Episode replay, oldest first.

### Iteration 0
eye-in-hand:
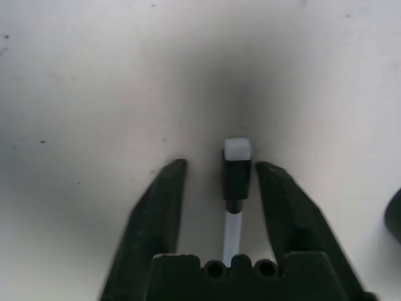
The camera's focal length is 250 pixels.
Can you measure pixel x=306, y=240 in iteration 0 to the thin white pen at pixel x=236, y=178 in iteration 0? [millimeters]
Close to 41 mm.
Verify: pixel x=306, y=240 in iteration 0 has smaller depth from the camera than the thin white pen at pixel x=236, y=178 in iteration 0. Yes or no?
Yes

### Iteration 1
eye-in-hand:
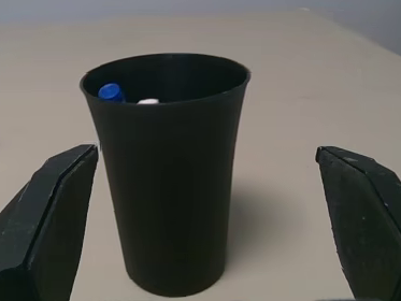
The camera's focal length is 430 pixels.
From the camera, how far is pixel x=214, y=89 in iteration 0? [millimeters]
Around 102 mm.
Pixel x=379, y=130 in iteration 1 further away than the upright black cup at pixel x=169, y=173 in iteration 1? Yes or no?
Yes
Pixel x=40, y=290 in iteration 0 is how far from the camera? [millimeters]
Estimated at 163 mm.
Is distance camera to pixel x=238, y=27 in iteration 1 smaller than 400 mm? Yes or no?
No
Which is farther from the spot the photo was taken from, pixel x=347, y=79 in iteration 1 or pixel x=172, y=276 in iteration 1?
Probably pixel x=347, y=79 in iteration 1.
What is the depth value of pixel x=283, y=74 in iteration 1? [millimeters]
The camera is 580 mm from pixel x=283, y=74 in iteration 1.
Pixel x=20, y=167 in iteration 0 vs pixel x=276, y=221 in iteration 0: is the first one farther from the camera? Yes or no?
Yes
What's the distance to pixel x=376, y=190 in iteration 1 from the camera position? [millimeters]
Its depth is about 99 mm.
